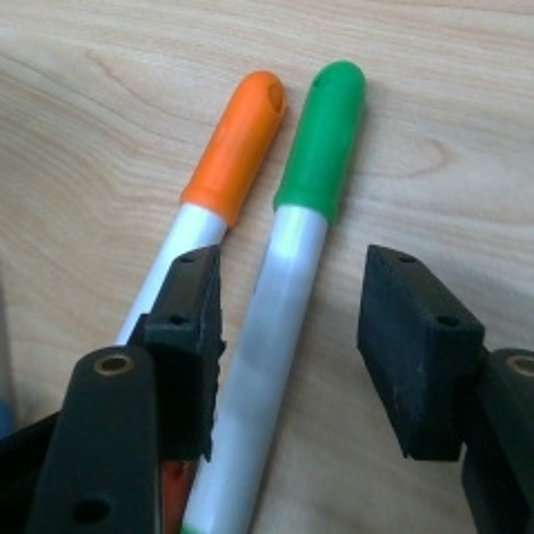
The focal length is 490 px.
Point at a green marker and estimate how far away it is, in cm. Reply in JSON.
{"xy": [223, 497], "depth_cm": 10.9}
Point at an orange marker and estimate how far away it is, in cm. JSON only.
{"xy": [230, 163], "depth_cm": 13.6}
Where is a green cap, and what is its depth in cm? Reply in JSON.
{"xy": [325, 139], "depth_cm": 13.0}
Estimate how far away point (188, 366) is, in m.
0.074
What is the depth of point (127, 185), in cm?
16.1
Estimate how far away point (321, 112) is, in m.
0.132
